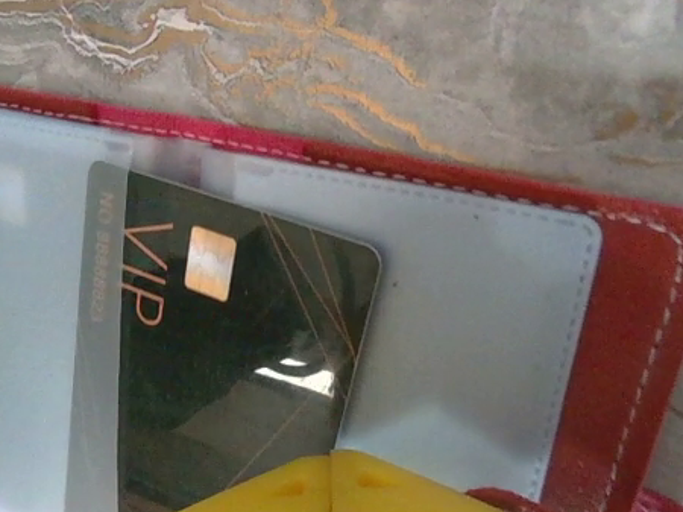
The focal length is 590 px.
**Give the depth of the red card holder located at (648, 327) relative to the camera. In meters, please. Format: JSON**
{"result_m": 0.082}

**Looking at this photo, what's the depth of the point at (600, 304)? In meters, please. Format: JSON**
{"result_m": 0.083}

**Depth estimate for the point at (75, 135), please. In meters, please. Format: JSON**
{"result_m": 0.110}

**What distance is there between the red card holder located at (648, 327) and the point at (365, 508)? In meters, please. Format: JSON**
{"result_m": 0.045}

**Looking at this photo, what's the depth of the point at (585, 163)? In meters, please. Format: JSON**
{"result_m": 0.082}

